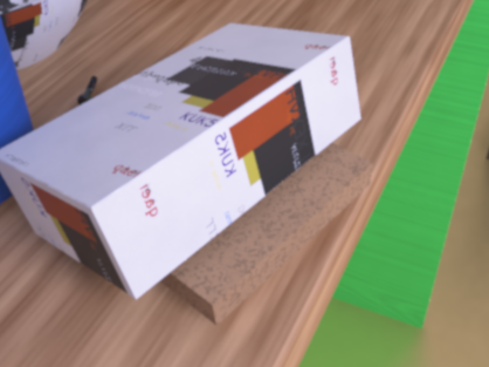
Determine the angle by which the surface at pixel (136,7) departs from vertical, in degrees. About 90 degrees
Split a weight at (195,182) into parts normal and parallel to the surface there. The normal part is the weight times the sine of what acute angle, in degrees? About 13 degrees
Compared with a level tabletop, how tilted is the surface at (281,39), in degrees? About 13 degrees
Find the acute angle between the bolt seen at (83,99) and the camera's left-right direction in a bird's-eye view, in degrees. About 86 degrees
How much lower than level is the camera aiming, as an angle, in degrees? About 42 degrees
